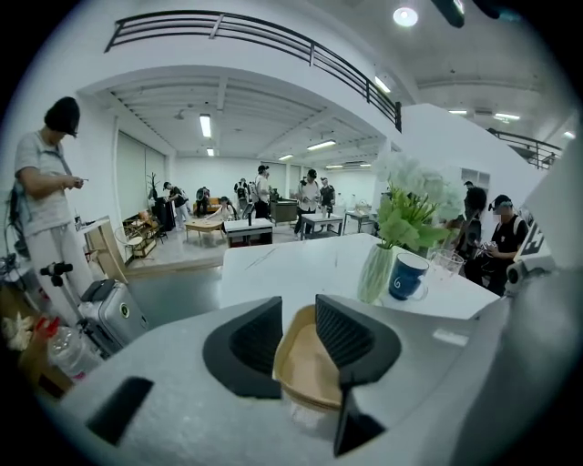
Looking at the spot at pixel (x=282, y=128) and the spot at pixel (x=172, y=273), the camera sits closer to the spot at pixel (x=172, y=273).
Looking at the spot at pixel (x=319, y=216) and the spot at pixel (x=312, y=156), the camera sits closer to the spot at pixel (x=319, y=216).
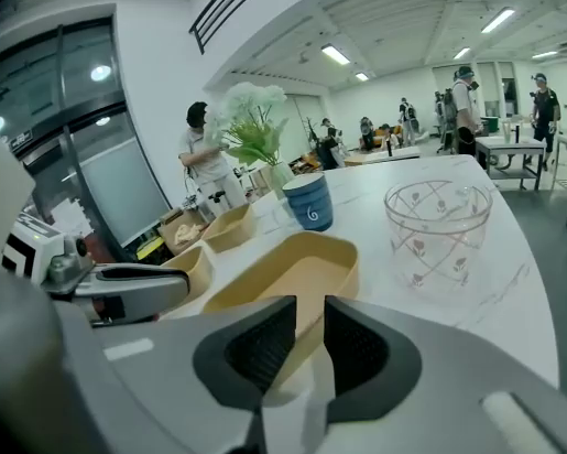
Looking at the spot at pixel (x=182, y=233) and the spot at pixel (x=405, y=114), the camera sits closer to the spot at pixel (x=182, y=233).
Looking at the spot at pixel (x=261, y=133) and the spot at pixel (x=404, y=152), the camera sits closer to the spot at pixel (x=261, y=133).
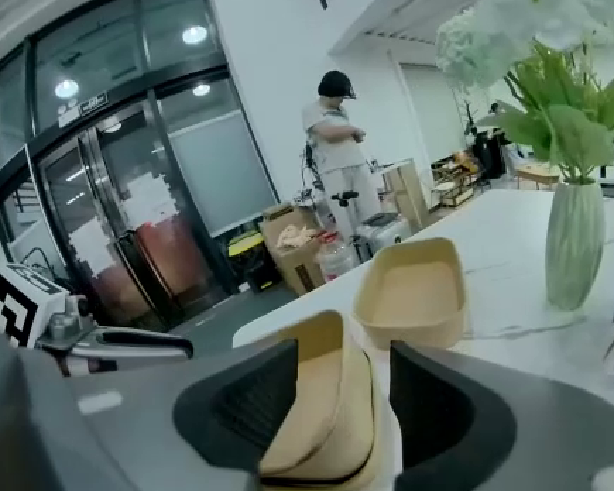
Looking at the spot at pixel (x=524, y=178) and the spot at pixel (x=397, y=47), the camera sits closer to the spot at pixel (x=524, y=178).
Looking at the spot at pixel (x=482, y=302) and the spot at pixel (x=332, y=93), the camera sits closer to the spot at pixel (x=482, y=302).
